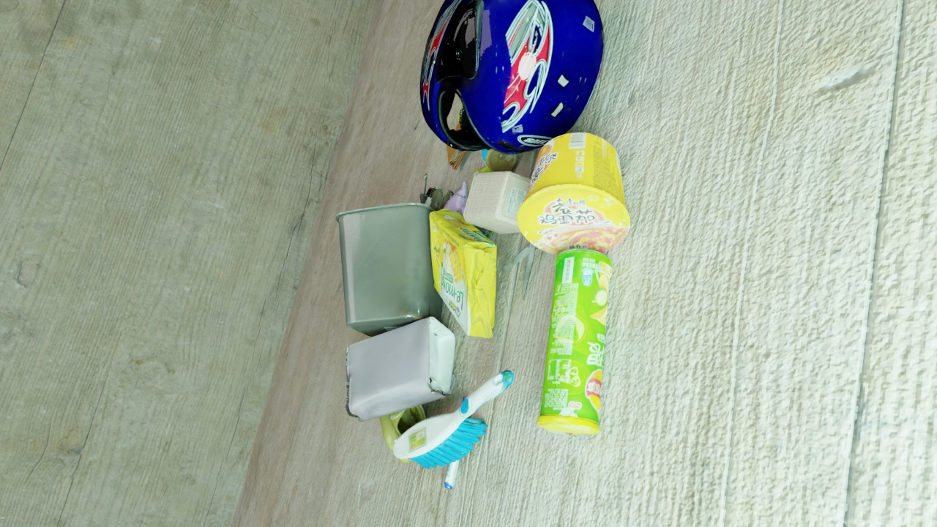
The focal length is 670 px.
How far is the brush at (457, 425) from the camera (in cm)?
99.4
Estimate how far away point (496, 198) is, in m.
1.046
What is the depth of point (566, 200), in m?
0.802
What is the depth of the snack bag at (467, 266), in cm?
114.1
